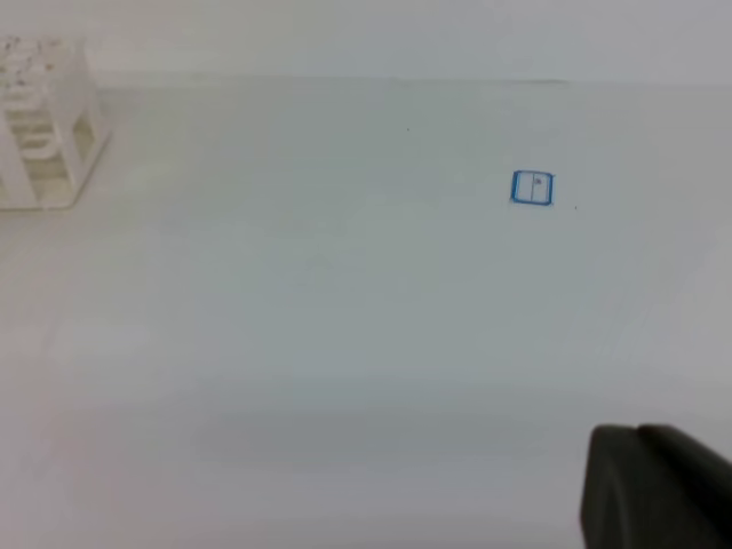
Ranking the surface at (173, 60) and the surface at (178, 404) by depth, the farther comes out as the surface at (173, 60).
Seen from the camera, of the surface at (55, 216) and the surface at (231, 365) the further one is the surface at (55, 216).
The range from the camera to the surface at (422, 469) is thirty centimetres.
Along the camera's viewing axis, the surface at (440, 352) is thirty-five centimetres out.
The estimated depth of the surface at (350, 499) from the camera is twenty-nine centimetres.
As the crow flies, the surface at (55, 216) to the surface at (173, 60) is twenty centimetres.
